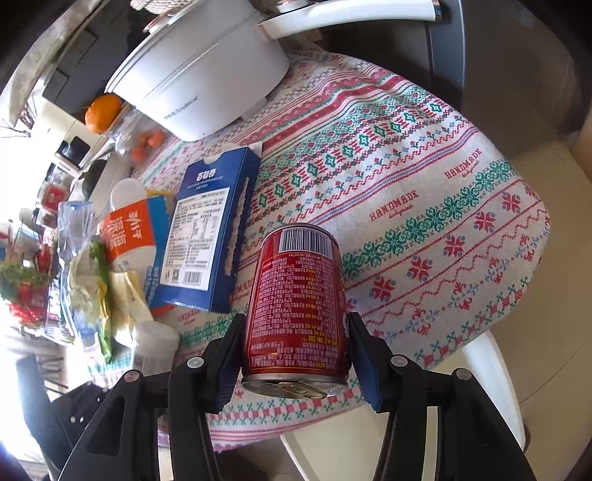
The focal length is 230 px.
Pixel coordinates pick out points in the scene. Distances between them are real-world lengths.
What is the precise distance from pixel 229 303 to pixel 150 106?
0.264m

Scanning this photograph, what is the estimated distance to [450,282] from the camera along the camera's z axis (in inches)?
4.62

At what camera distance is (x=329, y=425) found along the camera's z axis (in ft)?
0.697

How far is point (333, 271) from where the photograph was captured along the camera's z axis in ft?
0.372

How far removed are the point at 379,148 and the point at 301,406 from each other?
0.207 m

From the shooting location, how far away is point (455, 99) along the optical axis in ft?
0.671

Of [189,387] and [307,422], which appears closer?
[189,387]

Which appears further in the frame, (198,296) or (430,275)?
(198,296)

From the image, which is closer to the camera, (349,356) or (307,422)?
(349,356)

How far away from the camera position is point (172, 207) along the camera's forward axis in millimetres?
231

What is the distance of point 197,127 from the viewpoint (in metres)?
0.245

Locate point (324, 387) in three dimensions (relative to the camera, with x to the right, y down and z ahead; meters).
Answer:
(0.011, 0.053, 0.084)

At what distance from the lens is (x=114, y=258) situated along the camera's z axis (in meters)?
0.204

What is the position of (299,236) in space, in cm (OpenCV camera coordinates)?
(0.1, -1.3, 12.0)

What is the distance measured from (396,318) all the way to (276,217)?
4.94 inches

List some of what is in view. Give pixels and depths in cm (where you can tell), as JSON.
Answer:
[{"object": "white pot", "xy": [207, 74], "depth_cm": 17.4}, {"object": "orange", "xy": [101, 113]}, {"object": "red drink can", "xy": [299, 303], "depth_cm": 9.5}]

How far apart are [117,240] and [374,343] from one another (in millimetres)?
271

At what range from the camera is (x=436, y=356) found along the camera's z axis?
0.371 ft
